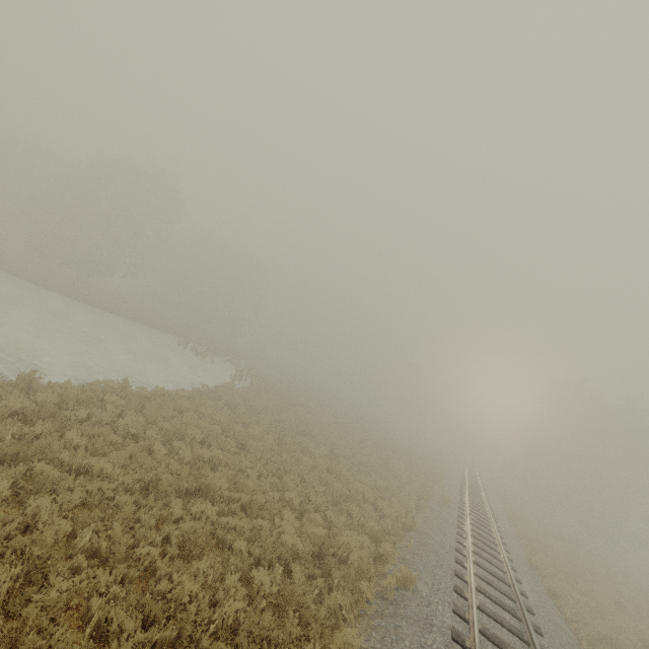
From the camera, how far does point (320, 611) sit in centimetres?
633

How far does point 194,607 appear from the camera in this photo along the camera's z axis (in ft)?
16.4

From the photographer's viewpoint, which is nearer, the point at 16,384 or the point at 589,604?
the point at 16,384

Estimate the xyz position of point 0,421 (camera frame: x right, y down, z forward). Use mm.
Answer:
(-7882, 2356, 7895)

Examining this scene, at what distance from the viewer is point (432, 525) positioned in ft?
48.1

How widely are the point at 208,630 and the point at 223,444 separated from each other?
718cm

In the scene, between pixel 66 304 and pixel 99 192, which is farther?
pixel 99 192

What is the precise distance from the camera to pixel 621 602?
16922 mm

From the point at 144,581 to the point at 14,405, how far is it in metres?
5.63

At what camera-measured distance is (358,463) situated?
19875 millimetres

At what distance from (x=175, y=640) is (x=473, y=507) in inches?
876

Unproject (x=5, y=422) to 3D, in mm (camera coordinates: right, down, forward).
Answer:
(-7475, 2294, 7605)

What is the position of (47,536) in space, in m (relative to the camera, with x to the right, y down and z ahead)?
(-4.30, 3.29, 5.03)

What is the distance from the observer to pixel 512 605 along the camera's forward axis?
1020cm

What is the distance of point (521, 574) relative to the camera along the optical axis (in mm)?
13617

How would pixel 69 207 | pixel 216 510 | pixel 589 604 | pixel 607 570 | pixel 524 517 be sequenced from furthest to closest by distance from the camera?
1. pixel 69 207
2. pixel 524 517
3. pixel 607 570
4. pixel 589 604
5. pixel 216 510

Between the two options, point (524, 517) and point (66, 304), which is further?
point (524, 517)

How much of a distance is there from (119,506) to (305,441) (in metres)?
12.8

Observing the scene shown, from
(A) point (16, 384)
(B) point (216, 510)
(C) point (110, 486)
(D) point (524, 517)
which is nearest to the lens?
(C) point (110, 486)

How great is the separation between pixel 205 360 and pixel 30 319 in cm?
1664
